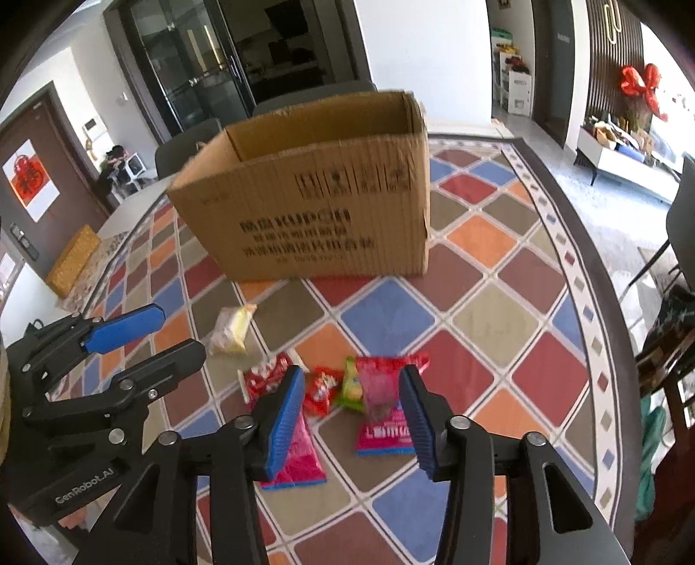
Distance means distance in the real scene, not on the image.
Query: Measure the straight-line distance from the spot at <511, 418> to the spot at <466, 197>.
Result: The vector from the spot at <511, 418> to the spot at <466, 197> has a length of 0.280 m.
Query: Measure the straight-line distance from the spot at <239, 381> to the spot at <211, 386>.
Result: The vector from the spot at <239, 381> to the spot at <211, 386> has a length of 0.047 m.
Query: Measure the straight-line distance from the spot at <207, 313> to the spot at <293, 460>.
Result: The vector from the spot at <207, 313> to the spot at <293, 460> has a length of 0.208 m.
Query: Work out how far the spot at <511, 418> is from the camera's viewpoint.
Result: The estimated depth of the spot at <511, 418> from the camera is 0.170 m.
Query: How much distance separates the camera from the spot at <211, 386>?
Result: Along the camera's viewing axis, the spot at <211, 386> is 0.239 m out.
